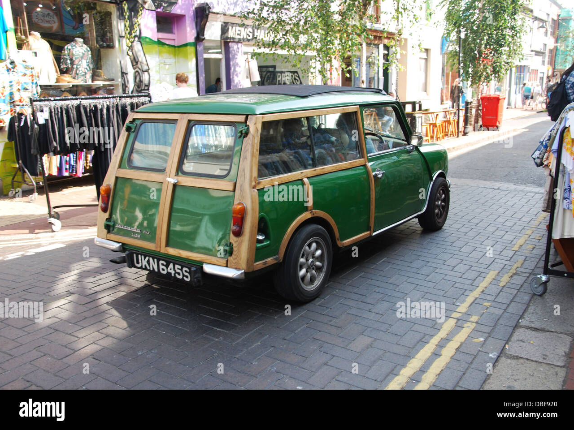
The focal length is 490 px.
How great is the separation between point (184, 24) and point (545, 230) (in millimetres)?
10128

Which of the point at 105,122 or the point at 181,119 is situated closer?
the point at 181,119

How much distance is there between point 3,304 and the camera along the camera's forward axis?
504 cm

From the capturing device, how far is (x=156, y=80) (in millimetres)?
12572

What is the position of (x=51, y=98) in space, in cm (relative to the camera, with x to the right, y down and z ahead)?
(-363, -180, 765)

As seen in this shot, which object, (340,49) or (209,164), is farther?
(340,49)

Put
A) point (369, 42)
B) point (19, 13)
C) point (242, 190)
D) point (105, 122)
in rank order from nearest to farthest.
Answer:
point (242, 190) → point (105, 122) → point (19, 13) → point (369, 42)

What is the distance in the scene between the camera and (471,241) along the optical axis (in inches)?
270

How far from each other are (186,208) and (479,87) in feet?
71.6

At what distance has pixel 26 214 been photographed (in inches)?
335

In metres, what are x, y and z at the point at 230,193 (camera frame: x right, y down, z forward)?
(-0.49, -0.19, 4.29)

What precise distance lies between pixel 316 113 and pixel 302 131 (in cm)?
26

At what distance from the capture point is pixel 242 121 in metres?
4.38

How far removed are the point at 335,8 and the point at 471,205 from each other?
10.3 m

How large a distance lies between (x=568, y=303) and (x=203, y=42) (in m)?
11.6

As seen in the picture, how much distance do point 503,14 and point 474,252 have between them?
630 inches

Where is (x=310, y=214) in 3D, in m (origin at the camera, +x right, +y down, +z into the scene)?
(0.23, 0.00, 4.80)

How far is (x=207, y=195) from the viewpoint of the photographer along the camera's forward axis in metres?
4.42

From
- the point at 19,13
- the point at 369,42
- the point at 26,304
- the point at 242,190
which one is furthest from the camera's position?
the point at 369,42

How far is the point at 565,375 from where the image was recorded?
3715mm

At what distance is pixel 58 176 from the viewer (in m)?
10.8

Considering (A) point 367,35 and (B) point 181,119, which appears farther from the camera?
(A) point 367,35
